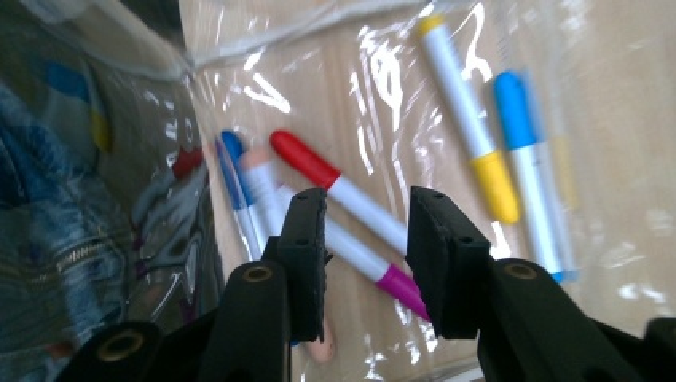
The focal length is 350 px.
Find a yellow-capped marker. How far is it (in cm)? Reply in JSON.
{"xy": [488, 166], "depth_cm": 20.7}
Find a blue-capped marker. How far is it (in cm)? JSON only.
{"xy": [522, 139], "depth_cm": 20.7}
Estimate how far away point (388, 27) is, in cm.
21.5
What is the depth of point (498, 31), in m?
0.219
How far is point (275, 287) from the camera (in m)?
0.072
